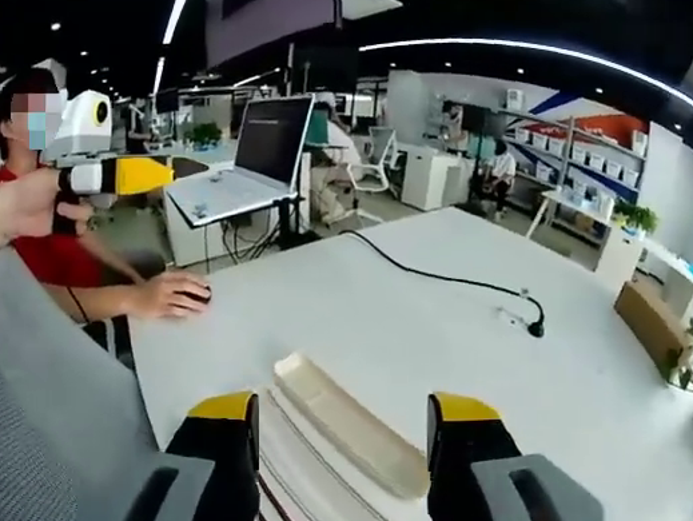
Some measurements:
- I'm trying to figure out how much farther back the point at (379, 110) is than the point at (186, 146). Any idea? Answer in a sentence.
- With the point at (186, 146) set to zero depth, the point at (379, 110) sits at 3.02 m.
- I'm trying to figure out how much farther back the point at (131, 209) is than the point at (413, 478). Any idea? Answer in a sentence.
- With the point at (413, 478) set to zero depth, the point at (131, 209) sits at 2.99 m.
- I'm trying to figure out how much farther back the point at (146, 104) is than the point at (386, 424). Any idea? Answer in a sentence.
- With the point at (386, 424) set to zero depth, the point at (146, 104) sits at 2.59 m.
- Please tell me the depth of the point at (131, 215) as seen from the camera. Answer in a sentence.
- Relative to the camera, the point at (131, 215) sits at a depth of 2.98 m.
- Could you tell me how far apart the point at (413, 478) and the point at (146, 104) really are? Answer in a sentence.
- The Euclidean distance from the point at (413, 478) to the point at (146, 104) measures 4.70 m.
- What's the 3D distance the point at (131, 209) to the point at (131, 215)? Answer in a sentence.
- The real-world distance between the point at (131, 209) and the point at (131, 215) is approximately 0.36 m.
